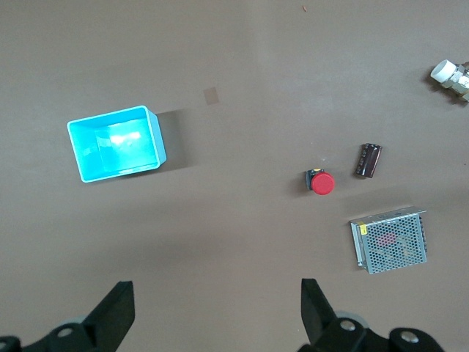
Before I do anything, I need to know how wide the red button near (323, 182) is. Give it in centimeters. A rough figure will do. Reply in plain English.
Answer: In reality, the red button near (323, 182) is 4 cm wide.
